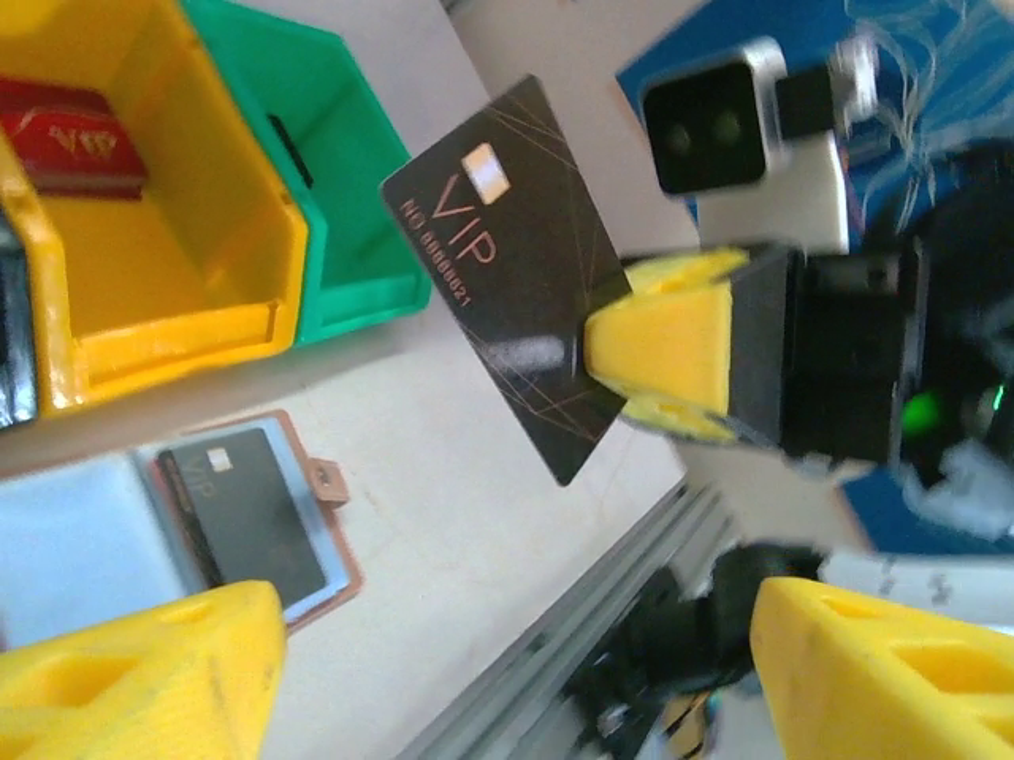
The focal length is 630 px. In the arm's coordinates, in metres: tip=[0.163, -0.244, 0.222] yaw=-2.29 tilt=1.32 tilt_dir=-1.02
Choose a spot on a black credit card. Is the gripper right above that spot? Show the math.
Black credit card: pixel (246, 513)
Where the gripper would land: below the image
Error right in the image ≈ 0.038 m
Error up in the image ≈ 0.108 m
Image right, in the arm's axes = (cos(yaw), sin(yaw)) = (cos(-2.29), sin(-2.29)) = (-0.659, -0.752)
Image up, in the arm's axes = (-sin(yaw), cos(yaw)) = (0.752, -0.659)
Move = error right × image right + error up × image up = 0.038 × (-0.659, -0.752) + 0.108 × (0.752, -0.659) = (0.056, -0.100) m
New position = tip + move = (0.163, -0.244) + (0.056, -0.100) = (0.219, -0.344) m
Length of the move = √(0.056² + (-0.100)²) = 0.115 m
Lined up (within 0.02 m)? 0.115 ≥ 0.02, so no
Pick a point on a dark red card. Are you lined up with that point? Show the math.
Dark red card: pixel (64, 135)
Where the gripper would land: below the image
Error right in the image ≈ -0.107 m
Error up in the image ≈ 0.248 m
Image right, in the arm's axes = (cos(yaw), sin(yaw)) = (cos(-2.29), sin(-2.29)) = (-0.659, -0.752)
Image up, in the arm's axes = (-sin(yaw), cos(yaw)) = (0.752, -0.659)
Move = error right × image right + error up × image up = -0.107 × (-0.659, -0.752) + 0.248 × (0.752, -0.659) = (0.257, -0.083) m
New position = tip + move = (0.163, -0.244) + (0.257, -0.083) = (0.420, -0.327) m
Length of the move = √(0.257² + (-0.083)²) = 0.270 m
Lined up (within 0.02 m)? 0.270 ≥ 0.02, so no
